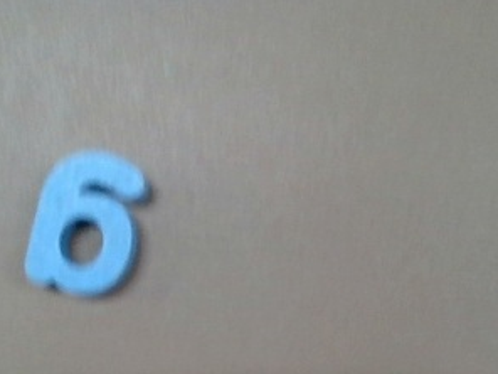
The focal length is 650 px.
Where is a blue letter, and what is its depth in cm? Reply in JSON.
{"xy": [79, 189], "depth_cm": 15.2}
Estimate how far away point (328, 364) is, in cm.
15.8
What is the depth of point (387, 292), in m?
0.158
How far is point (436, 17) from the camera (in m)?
0.159
